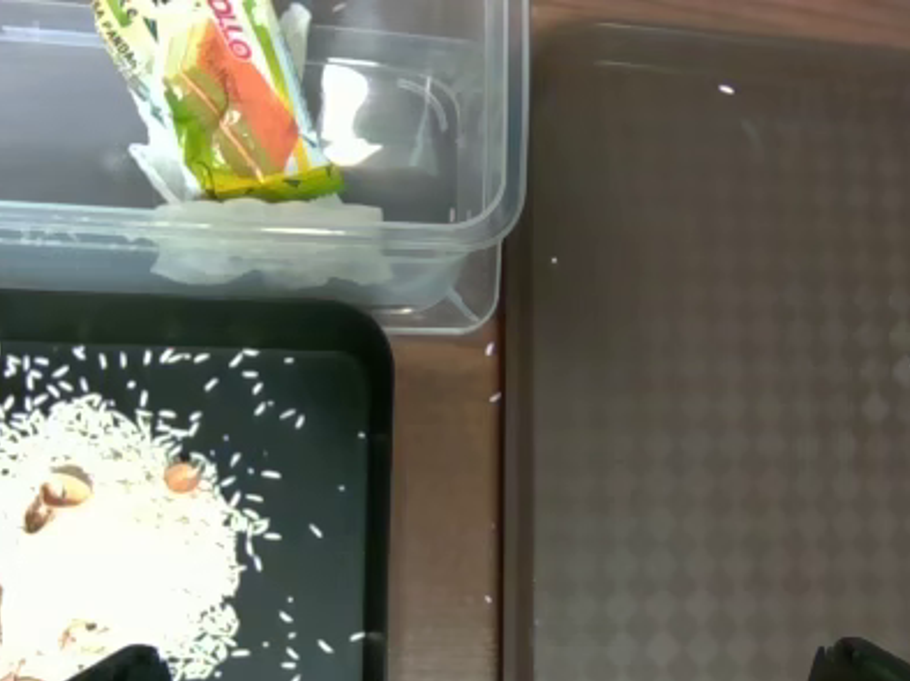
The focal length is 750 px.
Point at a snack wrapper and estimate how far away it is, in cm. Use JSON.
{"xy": [197, 49], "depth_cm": 25.1}
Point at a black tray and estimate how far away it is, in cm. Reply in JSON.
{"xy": [322, 358], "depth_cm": 31.9}
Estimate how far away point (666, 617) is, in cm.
31.9
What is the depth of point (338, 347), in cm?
31.7
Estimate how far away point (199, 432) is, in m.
0.307
